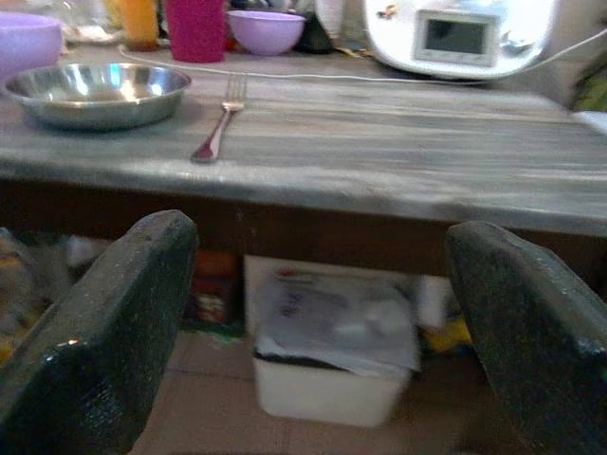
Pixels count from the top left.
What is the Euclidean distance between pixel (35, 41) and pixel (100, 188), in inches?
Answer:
approximately 8.2 inches
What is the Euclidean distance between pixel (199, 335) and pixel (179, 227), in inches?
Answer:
approximately 40.9 inches
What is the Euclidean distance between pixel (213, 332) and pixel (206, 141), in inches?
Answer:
approximately 32.5 inches
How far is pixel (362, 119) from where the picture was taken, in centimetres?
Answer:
approximately 41.2 centimetres
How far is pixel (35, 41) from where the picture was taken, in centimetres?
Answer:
approximately 38.2 centimetres
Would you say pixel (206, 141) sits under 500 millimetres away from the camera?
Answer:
yes
